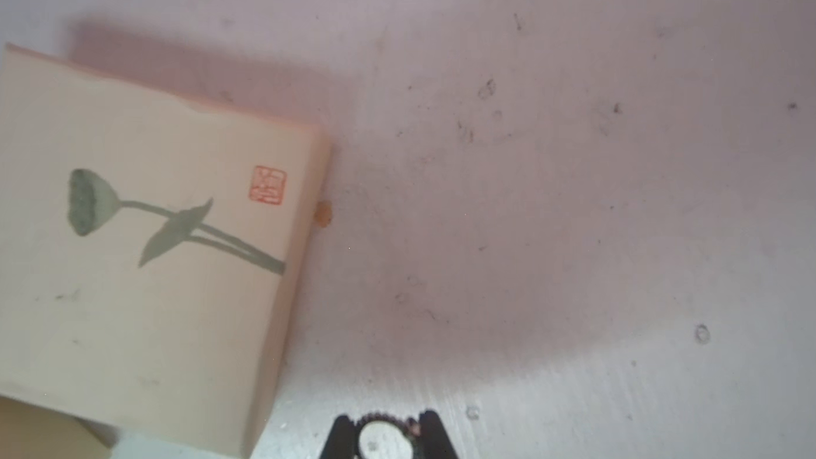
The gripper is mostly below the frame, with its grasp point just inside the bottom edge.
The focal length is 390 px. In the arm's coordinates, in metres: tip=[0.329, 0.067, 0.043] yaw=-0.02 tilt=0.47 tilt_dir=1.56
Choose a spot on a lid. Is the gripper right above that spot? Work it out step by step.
Lid: pixel (128, 252)
Where the gripper would land: (390, 374)
Error right in the image ≈ -0.071 m
Error up in the image ≈ 0.040 m
Image right, in the arm's axes = (cos(yaw), sin(yaw)) = (cos(-0.02), sin(-0.02)) = (1.000, -0.020)
Image up, in the arm's axes = (-sin(yaw), cos(yaw)) = (0.020, 1.000)
Move = error right × image right + error up × image up = -0.071 × (1.000, -0.020) + 0.040 × (0.020, 1.000) = (-0.070, 0.041) m
Goal = tip + move = (0.329, 0.067) + (-0.070, 0.041) = (0.259, 0.108) m
Length of the move = √((-0.070)² + 0.041²) = 0.081 m
Lined up (within 0.02 m)? 0.081 ≥ 0.02, so no
